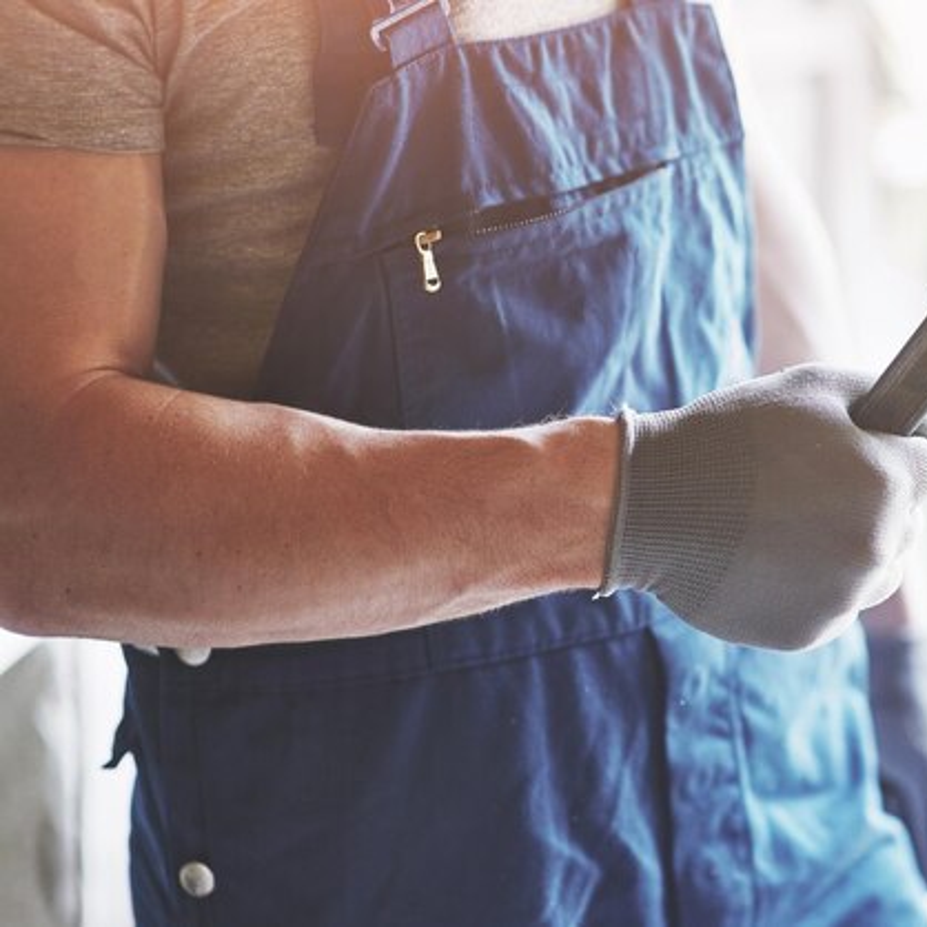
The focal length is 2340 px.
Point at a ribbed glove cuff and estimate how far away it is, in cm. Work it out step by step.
Pixel: (679, 504)
Opposite edges: (661, 599), (704, 398)
Apparent size = sqrt((704 - 661)**2 + (599 - 398)**2) = 206 px
Actual size ~ 9.0 cm
Distance = focal length * actual size / apparent size = 2340 * 9.0 / 206 = 102.2 cm
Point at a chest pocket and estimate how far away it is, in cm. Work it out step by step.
Pixel: (568, 302)
Opposite edges: (395, 347), (741, 253)
Apparent size = sqrt((741 - 395)**2 + (347 - 253)**2) = 359 px
Actual size ~ 16.9 cm
Distance = focal length * actual size / apparent size = 2340 * 16.9 / 359 = 110.2 cm
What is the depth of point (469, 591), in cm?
102.0
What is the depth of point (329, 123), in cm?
104.3
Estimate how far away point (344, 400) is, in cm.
108.1
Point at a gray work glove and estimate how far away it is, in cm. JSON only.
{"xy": [770, 508], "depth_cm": 102.1}
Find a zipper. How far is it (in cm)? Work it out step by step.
Pixel: (513, 225)
Opposite edges: (420, 260), (668, 163)
Apparent size = sqrt((668 - 420)**2 + (260 - 163)**2) = 266 px
Actual size ~ 12.1 cm
Distance = focal length * actual size / apparent size = 2340 * 12.1 / 266 = 106.4 cm
